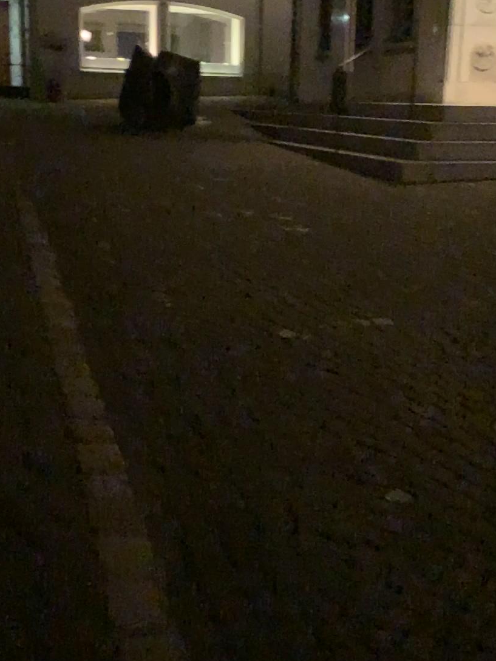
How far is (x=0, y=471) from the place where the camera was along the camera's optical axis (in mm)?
2973

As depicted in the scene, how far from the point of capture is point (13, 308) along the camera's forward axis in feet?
15.1

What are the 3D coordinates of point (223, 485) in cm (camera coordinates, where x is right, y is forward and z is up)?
(-8, 302, -48)

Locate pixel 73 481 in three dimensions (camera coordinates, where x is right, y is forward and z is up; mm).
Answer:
(-525, 2948, -450)

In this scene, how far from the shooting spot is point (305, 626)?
2.31 meters

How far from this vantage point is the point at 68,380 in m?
3.78

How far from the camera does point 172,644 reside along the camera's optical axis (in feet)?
7.24

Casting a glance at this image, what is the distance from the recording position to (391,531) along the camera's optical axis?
2.76 m

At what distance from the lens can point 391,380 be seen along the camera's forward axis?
394 cm

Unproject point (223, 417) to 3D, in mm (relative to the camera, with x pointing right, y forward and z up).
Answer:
(-90, 3545, -314)

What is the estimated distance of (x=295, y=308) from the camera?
484 centimetres

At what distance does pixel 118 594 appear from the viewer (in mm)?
2377
